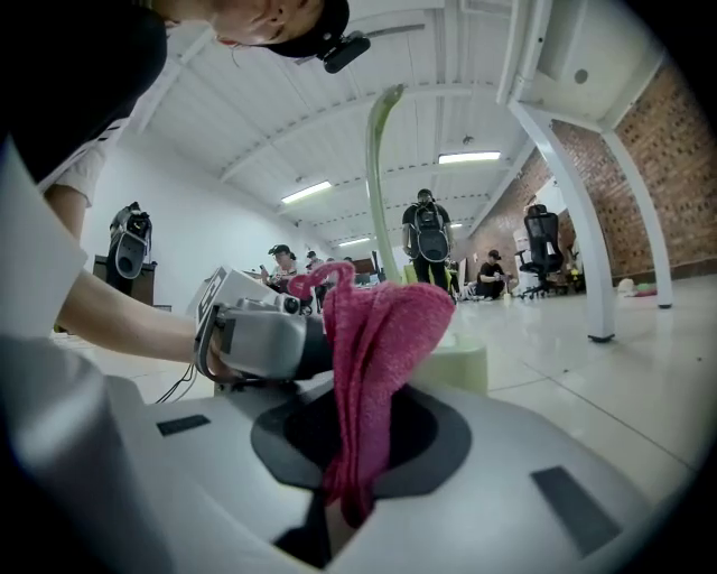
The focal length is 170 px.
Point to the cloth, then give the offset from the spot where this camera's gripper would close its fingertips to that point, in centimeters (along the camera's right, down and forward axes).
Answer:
(375, 371), offset (1.2, -1.5, -3.7)

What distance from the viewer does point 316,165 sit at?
9.407 feet

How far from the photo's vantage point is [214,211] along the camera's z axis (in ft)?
7.78

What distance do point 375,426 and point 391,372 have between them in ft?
0.10

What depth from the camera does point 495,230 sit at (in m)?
3.80

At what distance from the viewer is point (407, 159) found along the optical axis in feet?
9.38

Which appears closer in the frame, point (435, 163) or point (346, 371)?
point (346, 371)

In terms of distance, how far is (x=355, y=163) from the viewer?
2921 mm

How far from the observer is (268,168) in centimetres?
269.6

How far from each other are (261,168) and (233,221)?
3.930ft

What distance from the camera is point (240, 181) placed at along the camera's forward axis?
2.80m

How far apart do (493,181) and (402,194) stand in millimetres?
2398

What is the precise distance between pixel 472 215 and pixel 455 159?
3499 millimetres

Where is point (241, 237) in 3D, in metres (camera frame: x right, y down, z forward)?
(-2.543, -1.026, 3.003)

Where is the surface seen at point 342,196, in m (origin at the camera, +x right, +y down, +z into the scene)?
(-0.538, -2.286, 3.998)

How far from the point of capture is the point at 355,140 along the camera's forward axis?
93.71 inches

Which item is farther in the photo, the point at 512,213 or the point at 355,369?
the point at 512,213

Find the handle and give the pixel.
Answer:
(374, 181)

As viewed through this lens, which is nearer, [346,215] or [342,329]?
[342,329]
